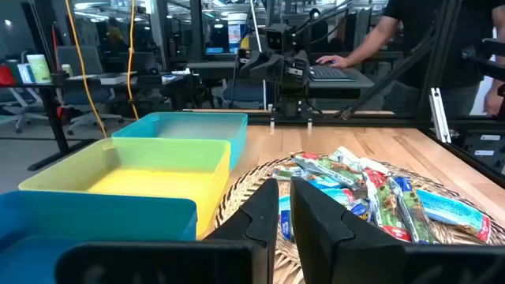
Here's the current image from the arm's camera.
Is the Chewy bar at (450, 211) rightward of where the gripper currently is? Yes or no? yes
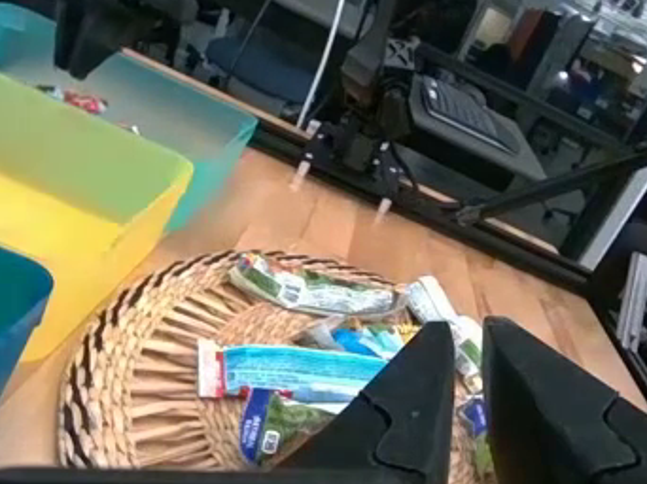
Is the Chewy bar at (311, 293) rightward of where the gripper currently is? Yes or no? no
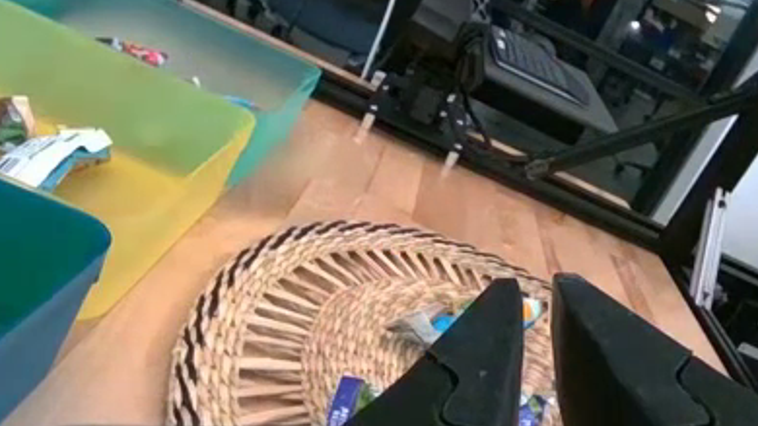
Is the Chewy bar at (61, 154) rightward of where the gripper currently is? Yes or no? no
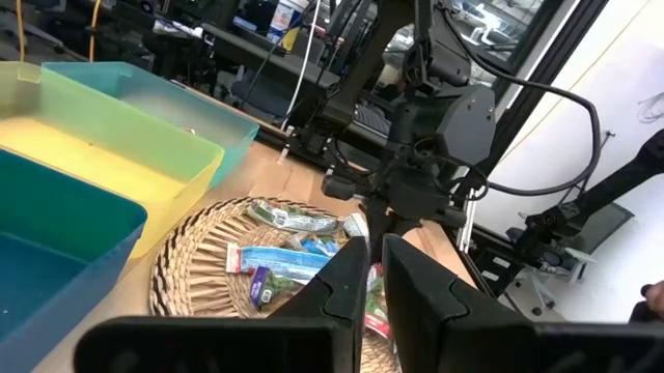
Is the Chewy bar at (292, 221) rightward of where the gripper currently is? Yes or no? no
